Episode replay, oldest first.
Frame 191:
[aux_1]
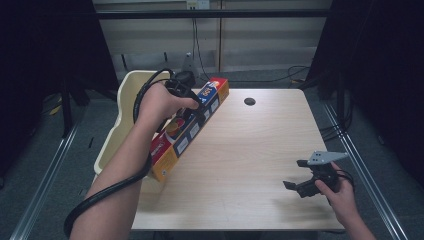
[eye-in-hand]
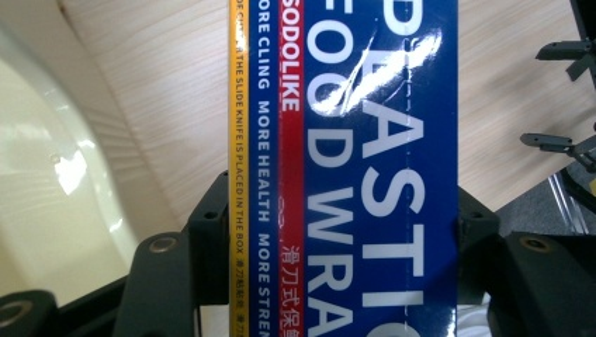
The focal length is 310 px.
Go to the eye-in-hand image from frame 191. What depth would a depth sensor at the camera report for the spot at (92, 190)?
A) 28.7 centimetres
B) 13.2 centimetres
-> A)
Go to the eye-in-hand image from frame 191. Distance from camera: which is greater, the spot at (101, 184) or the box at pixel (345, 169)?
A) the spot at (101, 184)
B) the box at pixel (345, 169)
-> A)
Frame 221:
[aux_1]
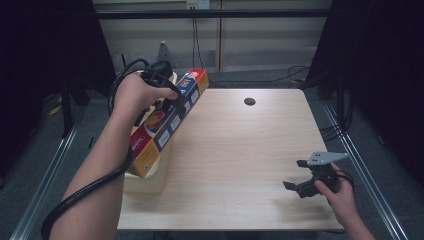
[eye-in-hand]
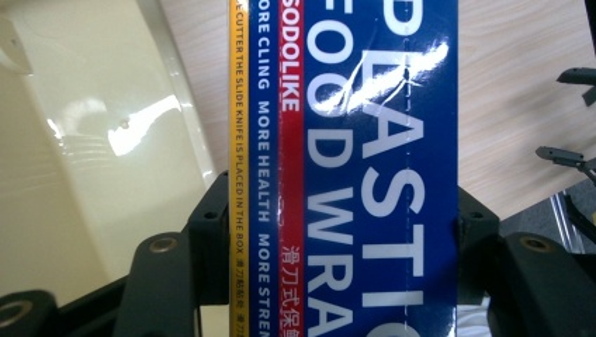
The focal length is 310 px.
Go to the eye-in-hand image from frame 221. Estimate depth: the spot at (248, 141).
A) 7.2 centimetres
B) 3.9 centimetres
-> A)
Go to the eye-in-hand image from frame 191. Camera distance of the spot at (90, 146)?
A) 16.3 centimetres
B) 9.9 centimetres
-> A)
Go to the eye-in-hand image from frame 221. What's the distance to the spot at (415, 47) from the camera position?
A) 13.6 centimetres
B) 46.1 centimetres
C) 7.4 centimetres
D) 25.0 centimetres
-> C)
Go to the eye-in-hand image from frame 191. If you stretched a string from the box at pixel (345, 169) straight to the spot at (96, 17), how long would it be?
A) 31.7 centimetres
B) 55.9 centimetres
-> A)
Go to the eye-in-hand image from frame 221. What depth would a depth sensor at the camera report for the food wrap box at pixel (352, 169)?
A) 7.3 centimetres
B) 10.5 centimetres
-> A)
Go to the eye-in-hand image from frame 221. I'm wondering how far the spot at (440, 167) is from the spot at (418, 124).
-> 1.2 centimetres.
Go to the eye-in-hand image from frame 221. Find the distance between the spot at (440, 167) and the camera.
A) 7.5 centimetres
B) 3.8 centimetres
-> A)
